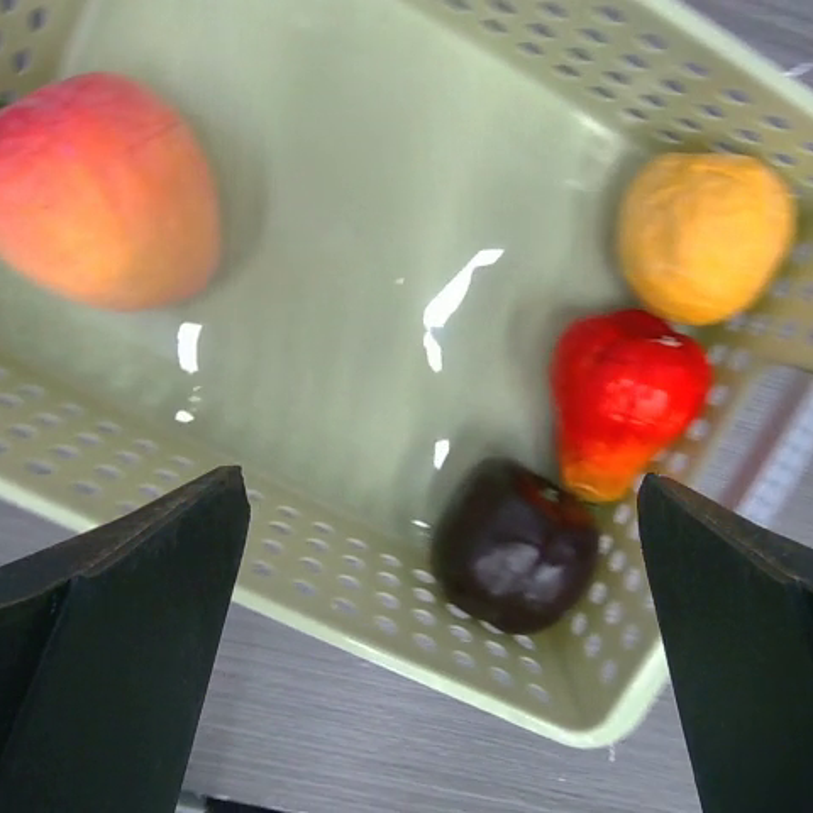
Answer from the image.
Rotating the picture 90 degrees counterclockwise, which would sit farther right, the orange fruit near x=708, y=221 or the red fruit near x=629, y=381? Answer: the red fruit
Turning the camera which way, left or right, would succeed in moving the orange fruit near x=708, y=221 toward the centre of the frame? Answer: right
